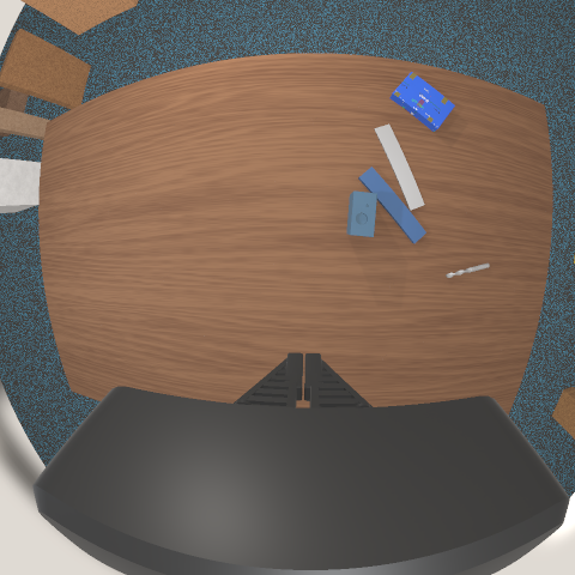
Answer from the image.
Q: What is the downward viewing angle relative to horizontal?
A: 75 deg.
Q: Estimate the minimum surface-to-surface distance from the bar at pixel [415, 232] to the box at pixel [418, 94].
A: 5.7 in.
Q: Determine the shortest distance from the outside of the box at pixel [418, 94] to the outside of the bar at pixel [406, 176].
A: 2.0 in.
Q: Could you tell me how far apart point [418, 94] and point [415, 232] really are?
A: 10.7 in.
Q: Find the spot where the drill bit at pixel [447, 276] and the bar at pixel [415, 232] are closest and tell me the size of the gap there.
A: 3.7 in.
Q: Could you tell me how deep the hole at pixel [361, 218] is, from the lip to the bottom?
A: 0.2 in.
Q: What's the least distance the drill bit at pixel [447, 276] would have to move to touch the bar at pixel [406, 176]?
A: 5.5 in.
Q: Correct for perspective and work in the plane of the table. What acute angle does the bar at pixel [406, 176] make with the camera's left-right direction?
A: 65 deg.
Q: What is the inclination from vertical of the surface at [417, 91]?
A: 90 deg.
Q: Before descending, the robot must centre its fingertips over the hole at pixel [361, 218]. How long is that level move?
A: 4.1 in.
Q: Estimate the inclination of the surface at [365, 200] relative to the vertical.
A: 89 deg.
